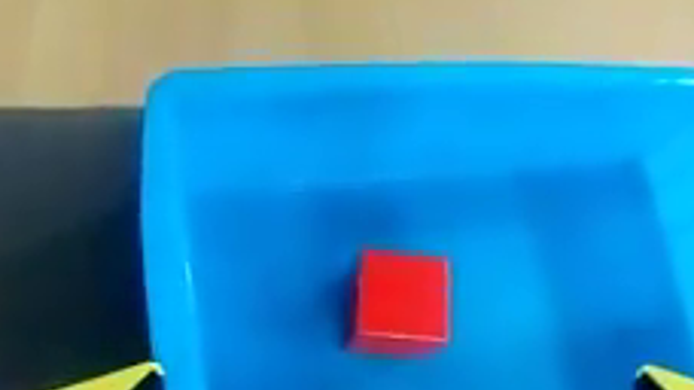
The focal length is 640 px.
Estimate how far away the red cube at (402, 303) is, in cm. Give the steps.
Physical size ~ 3.2 cm
Edges: (352, 301), (450, 306)
Apparent size = sqrt((450 - 352)**2 + (306 - 301)**2) = 98 px
Distance = focal length * physical size / apparent size = 640 * 3.2 / 98 = 20.9 cm
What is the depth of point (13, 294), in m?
0.200
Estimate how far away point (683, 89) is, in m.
0.230
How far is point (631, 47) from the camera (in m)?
1.388
